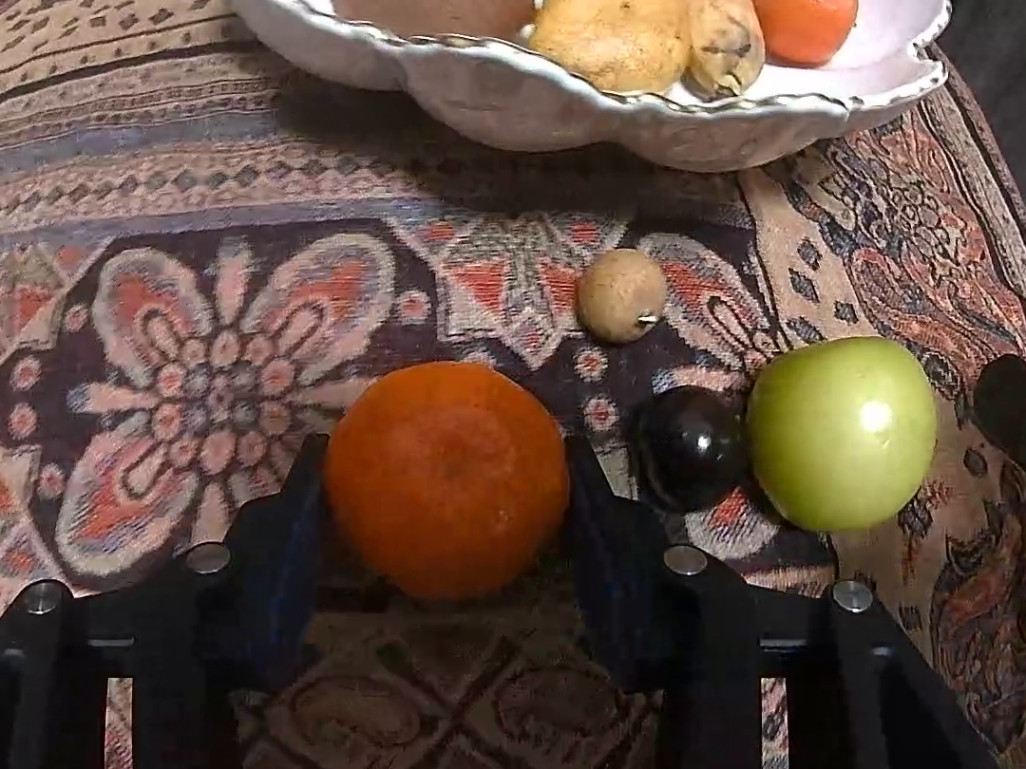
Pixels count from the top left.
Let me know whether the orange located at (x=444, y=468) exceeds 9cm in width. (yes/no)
no
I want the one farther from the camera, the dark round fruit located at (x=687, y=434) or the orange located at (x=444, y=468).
the dark round fruit
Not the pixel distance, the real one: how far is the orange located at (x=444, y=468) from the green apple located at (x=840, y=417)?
7.9cm
